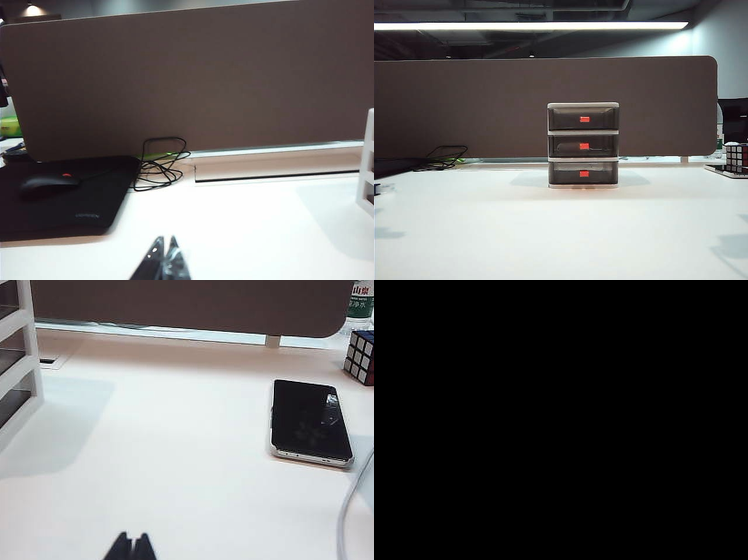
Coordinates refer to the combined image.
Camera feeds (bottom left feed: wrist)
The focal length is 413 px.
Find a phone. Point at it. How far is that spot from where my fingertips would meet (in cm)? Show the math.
Where the fingertips would meet: pixel (134, 550), depth ~ 9.6 cm
Phone: pixel (310, 421), depth ~ 45.0 cm
Forward = object depth - fingertip depth = 45.0 - 9.6 = 35.4 cm
Right of the fingertips ~ 15.7 cm
Down from the fingertips ~ -0.3 cm
Straight-line distance = sqrt(forward**2 + right**2 + down**2) = sqrt(35.4**2 + 15.7**2 + (-0.3)**2) = 38.7 cm
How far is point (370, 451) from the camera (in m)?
0.42
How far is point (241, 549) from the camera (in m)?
0.31
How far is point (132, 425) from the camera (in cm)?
44.9
